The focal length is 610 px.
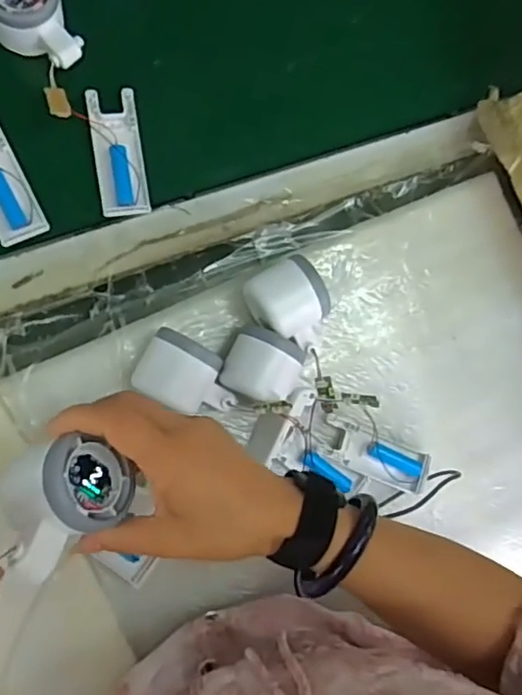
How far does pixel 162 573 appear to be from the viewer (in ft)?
1.654

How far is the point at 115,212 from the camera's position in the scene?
511mm

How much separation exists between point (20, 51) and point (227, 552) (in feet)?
1.385

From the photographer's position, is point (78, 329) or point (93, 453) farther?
point (78, 329)

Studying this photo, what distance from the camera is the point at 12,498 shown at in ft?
1.101

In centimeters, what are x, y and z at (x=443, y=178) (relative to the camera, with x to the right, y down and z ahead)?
(17.2, -15.9, 58.0)

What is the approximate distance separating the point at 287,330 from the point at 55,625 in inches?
11.85

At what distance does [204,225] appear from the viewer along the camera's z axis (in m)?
0.530

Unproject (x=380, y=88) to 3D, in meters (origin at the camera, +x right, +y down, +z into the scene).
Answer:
(0.144, -0.313, 0.750)

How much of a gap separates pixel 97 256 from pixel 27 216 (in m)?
0.062

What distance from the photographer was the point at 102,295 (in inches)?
19.92

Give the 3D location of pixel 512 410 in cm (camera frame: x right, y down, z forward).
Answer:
(24.1, 6.1, 58.2)

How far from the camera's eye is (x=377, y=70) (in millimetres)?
748

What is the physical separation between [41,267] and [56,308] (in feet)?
0.117

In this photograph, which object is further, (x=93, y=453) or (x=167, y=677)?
(x=167, y=677)

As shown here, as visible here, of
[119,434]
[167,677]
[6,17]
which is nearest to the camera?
[119,434]

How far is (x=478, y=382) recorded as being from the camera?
1.899ft

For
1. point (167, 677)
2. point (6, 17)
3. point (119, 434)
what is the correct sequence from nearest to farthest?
point (119, 434) < point (167, 677) < point (6, 17)

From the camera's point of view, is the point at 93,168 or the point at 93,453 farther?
the point at 93,168

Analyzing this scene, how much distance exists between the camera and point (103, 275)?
0.507m

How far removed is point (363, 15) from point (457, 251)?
35.2cm

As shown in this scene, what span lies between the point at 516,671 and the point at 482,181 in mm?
433

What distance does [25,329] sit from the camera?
19.34 inches
